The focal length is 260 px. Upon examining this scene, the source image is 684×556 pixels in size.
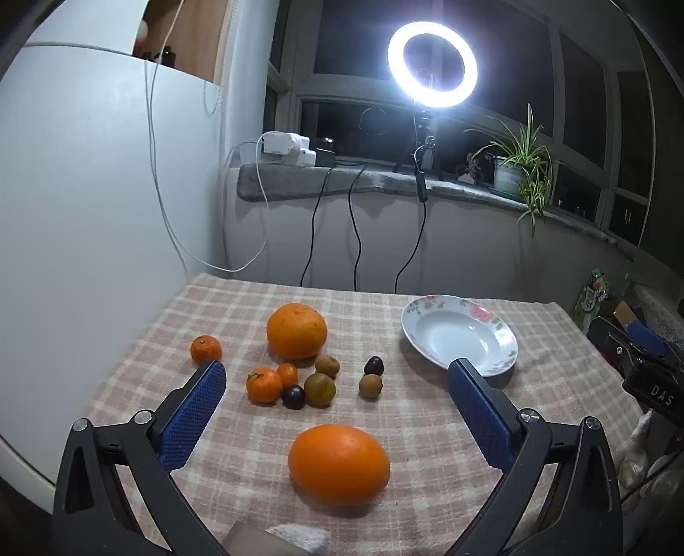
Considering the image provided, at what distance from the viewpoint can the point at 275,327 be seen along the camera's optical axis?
29.3 centimetres

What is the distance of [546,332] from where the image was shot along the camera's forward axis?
38.2 cm

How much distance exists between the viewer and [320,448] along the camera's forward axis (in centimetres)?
15.5

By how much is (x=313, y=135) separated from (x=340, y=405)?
4.237 ft

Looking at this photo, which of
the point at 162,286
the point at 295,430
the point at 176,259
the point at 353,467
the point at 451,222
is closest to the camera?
the point at 353,467

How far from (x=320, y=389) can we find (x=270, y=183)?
0.459 metres

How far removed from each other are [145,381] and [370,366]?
268 millimetres

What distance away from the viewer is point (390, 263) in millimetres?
639

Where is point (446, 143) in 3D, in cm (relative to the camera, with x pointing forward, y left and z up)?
(113.1, -56.4, 72.9)

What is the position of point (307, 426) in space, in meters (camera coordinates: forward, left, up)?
(0.227, 0.029, -0.137)

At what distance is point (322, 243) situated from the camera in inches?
24.37

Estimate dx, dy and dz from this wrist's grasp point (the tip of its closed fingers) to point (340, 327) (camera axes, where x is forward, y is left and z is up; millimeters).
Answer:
(244, -5, -27)

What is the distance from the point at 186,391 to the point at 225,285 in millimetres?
395

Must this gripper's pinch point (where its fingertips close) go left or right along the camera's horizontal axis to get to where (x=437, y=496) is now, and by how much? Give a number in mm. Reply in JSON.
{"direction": "right", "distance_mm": 87}

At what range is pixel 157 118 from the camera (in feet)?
0.867

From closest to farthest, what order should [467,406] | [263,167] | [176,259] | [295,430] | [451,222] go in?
[467,406]
[295,430]
[176,259]
[263,167]
[451,222]

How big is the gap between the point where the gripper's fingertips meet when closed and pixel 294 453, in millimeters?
97

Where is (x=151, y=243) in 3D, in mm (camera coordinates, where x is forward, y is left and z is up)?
(327, 283, 63)

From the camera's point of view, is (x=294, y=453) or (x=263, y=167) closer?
(x=294, y=453)

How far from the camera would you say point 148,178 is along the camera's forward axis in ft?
0.944

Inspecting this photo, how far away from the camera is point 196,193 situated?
17.52 inches

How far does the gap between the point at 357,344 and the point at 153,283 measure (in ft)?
1.067

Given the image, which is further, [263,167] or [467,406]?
[263,167]

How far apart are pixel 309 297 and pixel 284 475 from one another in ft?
0.960

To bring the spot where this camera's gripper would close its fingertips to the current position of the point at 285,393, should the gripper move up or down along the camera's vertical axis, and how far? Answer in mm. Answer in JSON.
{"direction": "down", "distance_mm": 75}

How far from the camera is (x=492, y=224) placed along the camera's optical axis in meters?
0.578

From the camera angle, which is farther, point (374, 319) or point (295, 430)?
point (374, 319)
